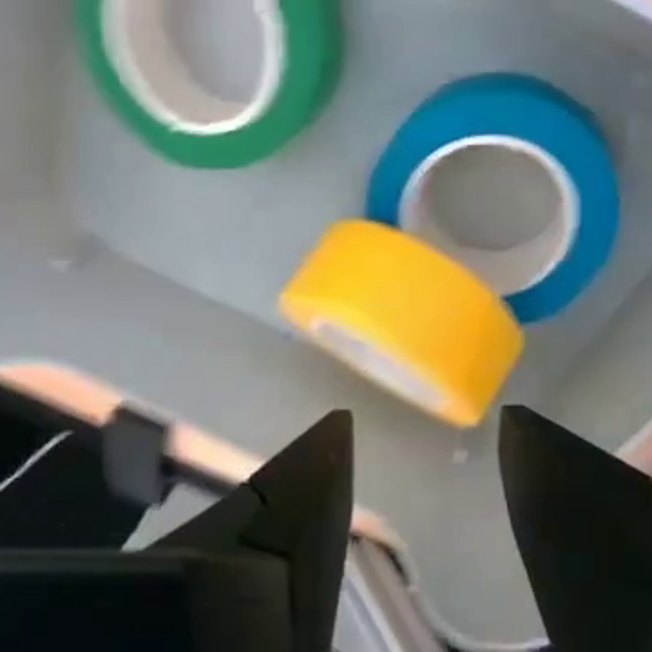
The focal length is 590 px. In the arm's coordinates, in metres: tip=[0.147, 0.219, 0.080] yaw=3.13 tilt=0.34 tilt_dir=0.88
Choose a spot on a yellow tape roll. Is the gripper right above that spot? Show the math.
Yellow tape roll: at (402, 317)
Where the gripper would land: (447, 315)
Offset right in the image ~ -0.010 m
Offset up in the image ~ 0.000 m
Image right, in the arm's axes = (cos(yaw), sin(yaw)) = (cos(3.13), sin(3.13)) = (-1.000, 0.012)
Image up, in the arm's axes = (-sin(yaw), cos(yaw)) = (-0.012, -1.000)
Move = offset right * image right + offset up * image up = -0.010 * (-1.000, 0.012) + 0.000 * (-0.012, -1.000) = (0.010, 0.000) m
Goal = tip + move = (0.147, 0.219) + (0.010, 0.000) = (0.157, 0.219) m
Distance to move = sqrt(0.010**2 + 0.000**2) = 0.010 m
Lined up (within 0.02 m)? 0.010 < 0.02, so yes
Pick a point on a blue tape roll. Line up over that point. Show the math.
Blue tape roll: at (498, 182)
Where the gripper would land: (447, 315)
Offset right in the image ~ 0.009 m
Offset up in the image ~ 0.015 m
Image right, in the arm's axes = (cos(yaw), sin(yaw)) = (cos(3.13), sin(3.13)) = (-1.000, 0.012)
Image up, in the arm's axes = (-sin(yaw), cos(yaw)) = (-0.012, -1.000)
Move = offset right * image right + offset up * image up = 0.009 * (-1.000, 0.012) + 0.015 * (-0.012, -1.000) = (-0.009, -0.015) m
Goal = tip + move = (0.147, 0.219) + (-0.009, -0.015) = (0.138, 0.204) m
Distance to move = sqrt((-0.009)**2 + (-0.015)**2) = 0.017 m
Lined up before moving (within 0.02 m)? 0.017 < 0.02, so yes
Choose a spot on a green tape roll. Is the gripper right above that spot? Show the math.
Green tape roll: at (212, 67)
Where the gripper would land: (447, 315)
Offset right in the image ~ -0.077 m
Offset up in the image ~ 0.041 m
Image right, in the arm's axes = (cos(yaw), sin(yaw)) = (cos(3.13), sin(3.13)) = (-1.000, 0.012)
Image up, in the arm's axes = (-sin(yaw), cos(yaw)) = (-0.012, -1.000)
Move = offset right * image right + offset up * image up = -0.077 * (-1.000, 0.012) + 0.041 * (-0.012, -1.000) = (0.077, -0.042) m
Goal = tip + move = (0.147, 0.219) + (0.077, -0.042) = (0.224, 0.177) m
Distance to move = sqrt(0.077**2 + (-0.042)**2) = 0.088 m
Lined up (within 0.02 m)? 0.088 >= 0.02, so no
